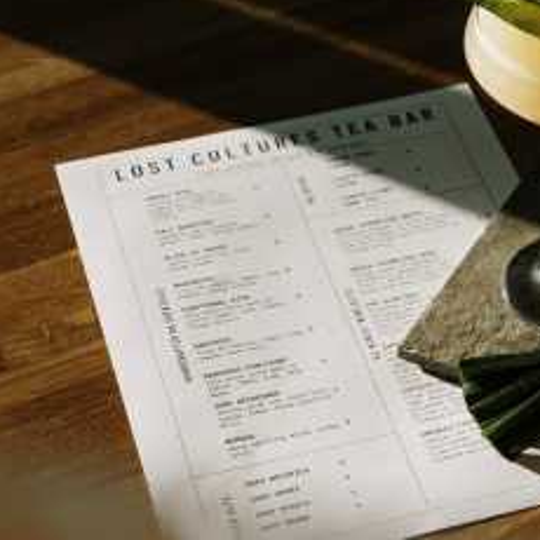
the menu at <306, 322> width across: 19.8 cm
